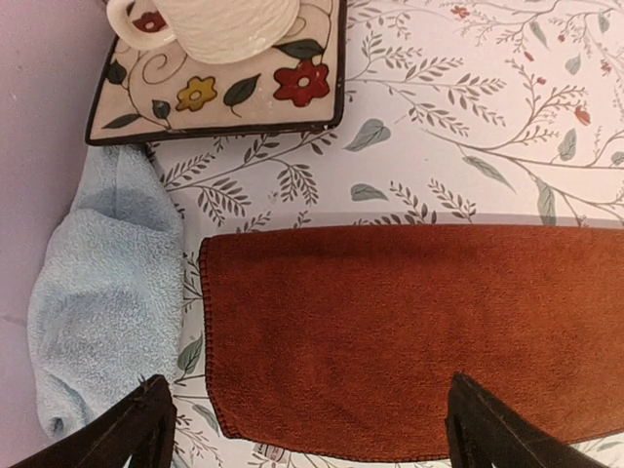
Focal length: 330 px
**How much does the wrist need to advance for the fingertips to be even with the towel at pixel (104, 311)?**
About 0.084 meters

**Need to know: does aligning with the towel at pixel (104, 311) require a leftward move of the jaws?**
Yes

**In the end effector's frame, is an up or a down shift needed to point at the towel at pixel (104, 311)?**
Down

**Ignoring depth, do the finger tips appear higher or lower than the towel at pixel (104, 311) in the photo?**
Lower

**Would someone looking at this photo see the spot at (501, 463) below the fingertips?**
Yes

